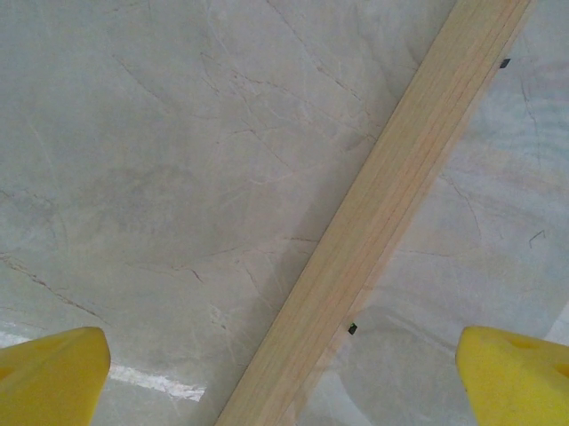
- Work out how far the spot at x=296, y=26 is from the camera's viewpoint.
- 13.4 centimetres
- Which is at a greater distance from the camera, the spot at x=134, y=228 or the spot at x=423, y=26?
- the spot at x=423, y=26
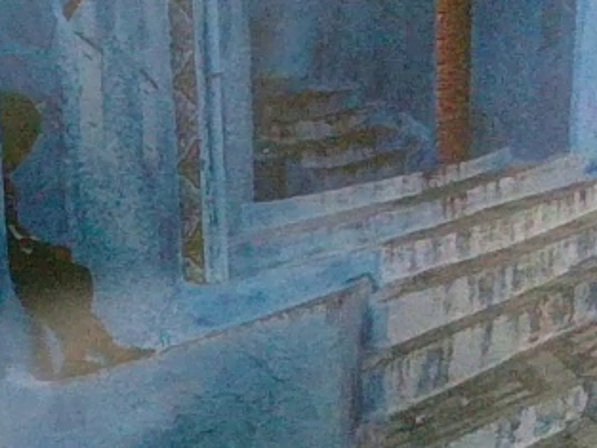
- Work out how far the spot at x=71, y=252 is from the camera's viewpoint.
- 9.8 centimetres
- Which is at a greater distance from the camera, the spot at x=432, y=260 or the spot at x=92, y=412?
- the spot at x=432, y=260
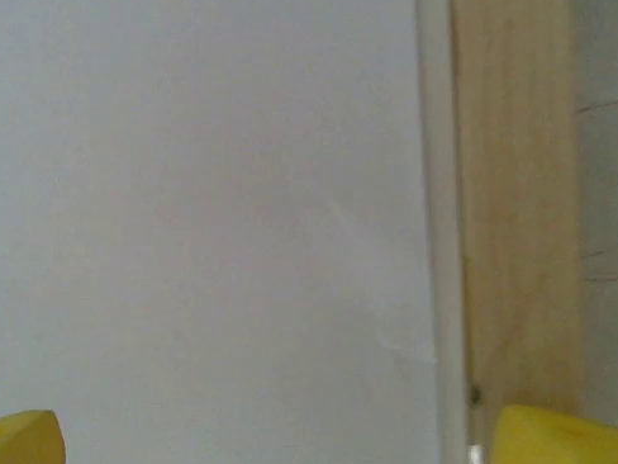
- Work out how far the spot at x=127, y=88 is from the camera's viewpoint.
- 16.8 centimetres
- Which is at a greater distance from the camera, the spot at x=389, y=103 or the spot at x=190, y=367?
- the spot at x=190, y=367
